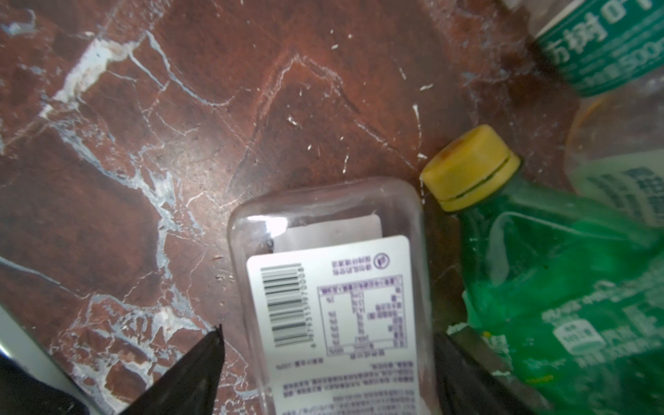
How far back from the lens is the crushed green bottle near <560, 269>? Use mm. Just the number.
84
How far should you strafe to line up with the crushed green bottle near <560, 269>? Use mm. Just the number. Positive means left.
-87
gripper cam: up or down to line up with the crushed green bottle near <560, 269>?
up
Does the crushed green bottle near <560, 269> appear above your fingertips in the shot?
yes
